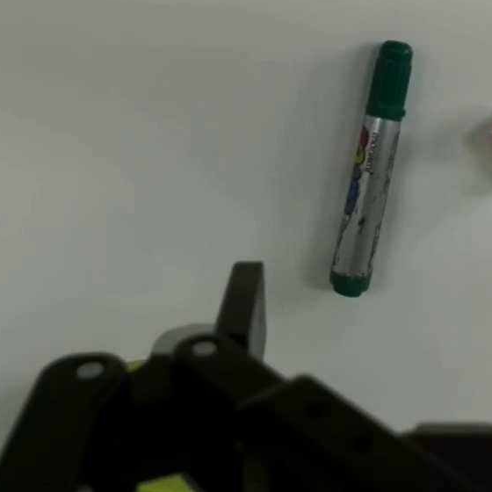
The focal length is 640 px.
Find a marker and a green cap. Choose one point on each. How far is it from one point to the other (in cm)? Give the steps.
Marker: pixel (350, 275), depth ≈ 30.0 cm
Green cap: pixel (393, 62), depth ≈ 28.0 cm
Gap in the image plane ≈ 9.6 cm
Depth gap = 30.0 - 28.0 = 2.0 cm
Straight-line distance = √(gap in the image plane² + depth gap²) = √(9.6² + 2.0²) = 9.8 cm
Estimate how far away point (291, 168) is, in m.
0.303
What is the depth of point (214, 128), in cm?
29.4
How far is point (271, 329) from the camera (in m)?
0.326
